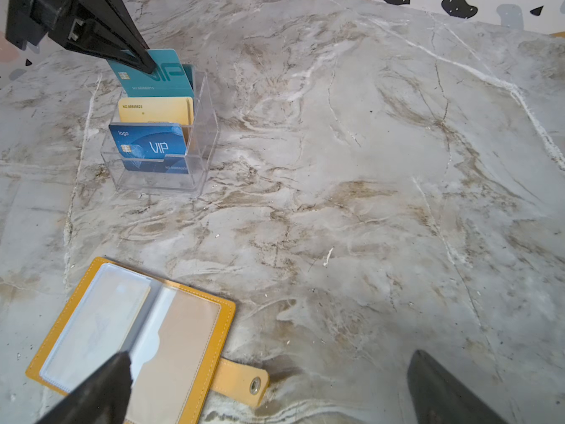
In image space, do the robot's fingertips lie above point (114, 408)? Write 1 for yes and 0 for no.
1
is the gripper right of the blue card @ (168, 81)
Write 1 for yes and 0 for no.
1
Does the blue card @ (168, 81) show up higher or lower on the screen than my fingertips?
higher
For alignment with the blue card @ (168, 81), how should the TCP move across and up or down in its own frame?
4.2 in left, then 2.4 in up
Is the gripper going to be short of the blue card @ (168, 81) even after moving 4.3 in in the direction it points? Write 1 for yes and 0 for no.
1
